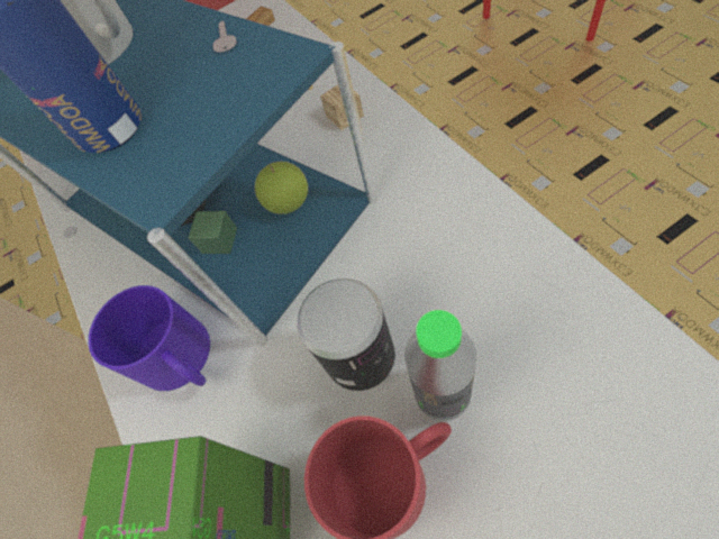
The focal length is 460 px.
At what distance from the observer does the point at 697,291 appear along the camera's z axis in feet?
3.597

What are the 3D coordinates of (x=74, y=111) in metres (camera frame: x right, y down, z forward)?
(-0.208, -0.115, 0.336)

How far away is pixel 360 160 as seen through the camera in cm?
50.7

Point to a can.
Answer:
(347,334)

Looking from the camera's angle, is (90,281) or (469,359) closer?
(469,359)

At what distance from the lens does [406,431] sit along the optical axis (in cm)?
43.8

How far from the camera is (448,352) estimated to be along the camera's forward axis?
304 mm

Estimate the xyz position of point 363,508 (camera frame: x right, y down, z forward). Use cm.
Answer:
(0.3, 21.2, 40.9)

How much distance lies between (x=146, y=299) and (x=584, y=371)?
44.9 centimetres

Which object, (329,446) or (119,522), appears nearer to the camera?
(119,522)

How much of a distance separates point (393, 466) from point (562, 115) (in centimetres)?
134.2

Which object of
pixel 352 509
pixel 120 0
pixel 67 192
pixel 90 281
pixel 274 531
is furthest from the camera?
pixel 67 192

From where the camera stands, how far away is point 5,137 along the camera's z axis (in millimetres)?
412

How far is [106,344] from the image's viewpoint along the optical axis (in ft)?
1.552

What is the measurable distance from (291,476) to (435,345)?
227 mm

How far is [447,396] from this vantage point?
13.99 inches

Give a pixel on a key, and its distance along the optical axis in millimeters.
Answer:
[225,42], 419 millimeters

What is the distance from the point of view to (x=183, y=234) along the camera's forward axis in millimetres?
590

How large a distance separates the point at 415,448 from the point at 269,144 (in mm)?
471

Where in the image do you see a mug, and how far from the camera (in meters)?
(139,334), 0.523 meters
